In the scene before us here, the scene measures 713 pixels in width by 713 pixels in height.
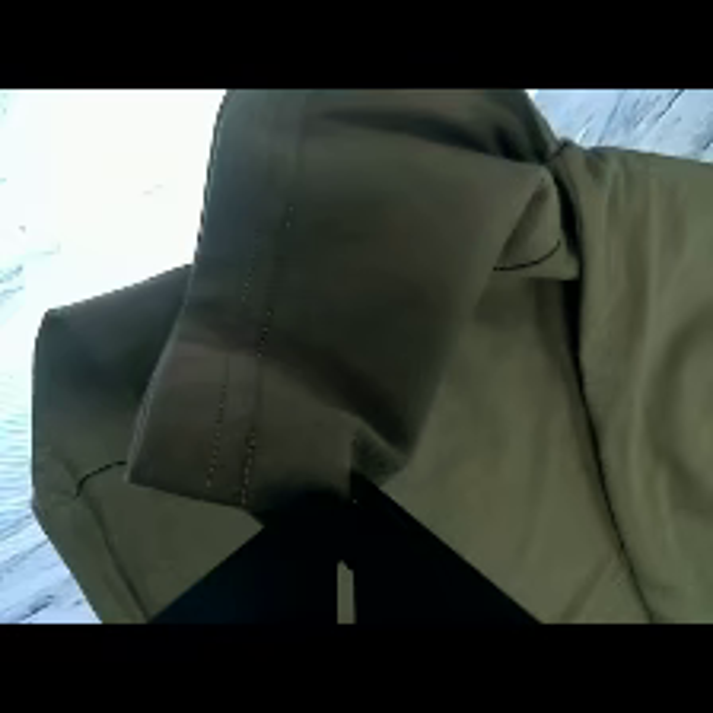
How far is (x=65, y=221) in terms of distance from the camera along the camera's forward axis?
219mm

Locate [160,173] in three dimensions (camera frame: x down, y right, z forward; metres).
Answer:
(-0.057, -0.051, 0.224)

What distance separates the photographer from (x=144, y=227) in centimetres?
23.0

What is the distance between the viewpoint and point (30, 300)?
0.225m

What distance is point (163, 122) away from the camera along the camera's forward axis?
0.218 meters

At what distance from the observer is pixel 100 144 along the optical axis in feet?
0.700

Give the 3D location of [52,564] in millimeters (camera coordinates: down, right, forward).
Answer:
(69, -98, 267)

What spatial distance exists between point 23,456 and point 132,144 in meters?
0.104

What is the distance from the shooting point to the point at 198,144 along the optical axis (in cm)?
22.5

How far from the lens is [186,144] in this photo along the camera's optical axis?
0.224 meters

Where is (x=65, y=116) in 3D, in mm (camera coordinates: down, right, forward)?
(-68, -72, 206)

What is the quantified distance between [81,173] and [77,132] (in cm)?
1.1

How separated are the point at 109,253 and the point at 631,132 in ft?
0.651

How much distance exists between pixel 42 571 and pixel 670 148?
0.940 ft

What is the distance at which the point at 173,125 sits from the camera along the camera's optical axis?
0.220 meters

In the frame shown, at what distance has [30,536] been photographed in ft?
0.849
